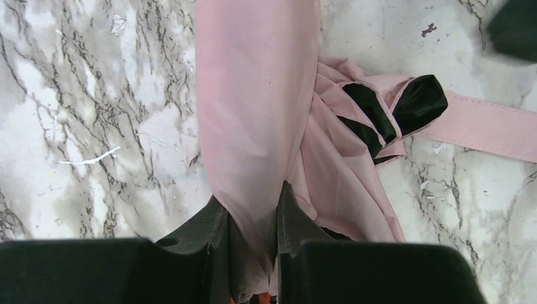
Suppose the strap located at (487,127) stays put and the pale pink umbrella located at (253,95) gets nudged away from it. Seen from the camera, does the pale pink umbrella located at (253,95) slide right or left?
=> left
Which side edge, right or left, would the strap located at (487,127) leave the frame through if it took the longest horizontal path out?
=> left
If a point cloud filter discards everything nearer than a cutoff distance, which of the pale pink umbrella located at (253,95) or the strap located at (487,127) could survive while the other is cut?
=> the strap
